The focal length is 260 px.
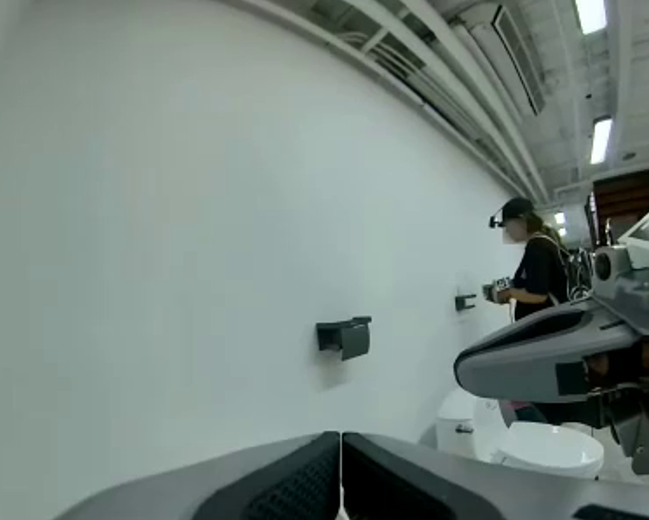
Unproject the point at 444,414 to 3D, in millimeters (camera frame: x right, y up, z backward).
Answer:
(544, -685, -994)

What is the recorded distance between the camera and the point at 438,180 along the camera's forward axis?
1824 millimetres

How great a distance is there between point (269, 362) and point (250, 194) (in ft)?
1.776

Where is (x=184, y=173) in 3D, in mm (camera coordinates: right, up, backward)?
(-411, 264, -733)

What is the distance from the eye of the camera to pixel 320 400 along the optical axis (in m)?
0.838

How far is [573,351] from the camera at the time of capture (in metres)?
0.084

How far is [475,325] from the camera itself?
1.800 m

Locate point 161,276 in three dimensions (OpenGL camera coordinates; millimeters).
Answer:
(-427, -33, -635)

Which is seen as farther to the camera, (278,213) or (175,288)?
(278,213)

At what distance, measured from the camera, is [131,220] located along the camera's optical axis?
617 mm

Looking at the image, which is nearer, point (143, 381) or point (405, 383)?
point (143, 381)

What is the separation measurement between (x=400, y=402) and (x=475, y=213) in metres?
1.887

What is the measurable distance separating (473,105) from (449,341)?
1832 millimetres

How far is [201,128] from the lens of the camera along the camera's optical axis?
2.612 ft

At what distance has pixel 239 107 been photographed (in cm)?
90.3

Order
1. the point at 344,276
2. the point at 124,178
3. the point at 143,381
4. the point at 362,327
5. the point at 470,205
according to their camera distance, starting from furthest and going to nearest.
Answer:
the point at 470,205
the point at 344,276
the point at 362,327
the point at 124,178
the point at 143,381

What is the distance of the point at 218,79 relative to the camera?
2.856ft

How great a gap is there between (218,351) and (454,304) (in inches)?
58.80

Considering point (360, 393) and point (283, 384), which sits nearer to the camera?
point (283, 384)

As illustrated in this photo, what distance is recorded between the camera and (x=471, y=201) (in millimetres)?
2230

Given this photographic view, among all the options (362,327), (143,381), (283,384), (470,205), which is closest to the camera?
(143,381)

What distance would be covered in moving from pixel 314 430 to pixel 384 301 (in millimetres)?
626

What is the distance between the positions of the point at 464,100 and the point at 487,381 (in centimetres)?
232.8
